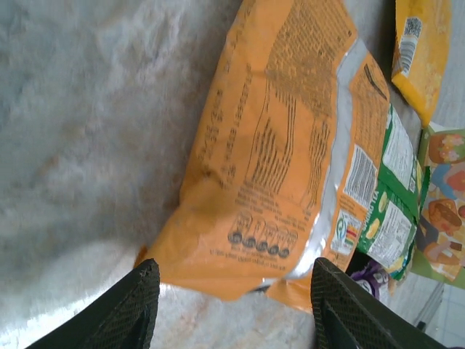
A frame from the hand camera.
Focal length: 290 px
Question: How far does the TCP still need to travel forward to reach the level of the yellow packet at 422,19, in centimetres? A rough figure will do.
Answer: 19

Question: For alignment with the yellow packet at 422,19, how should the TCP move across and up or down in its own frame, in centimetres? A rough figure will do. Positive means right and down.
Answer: +15, -8

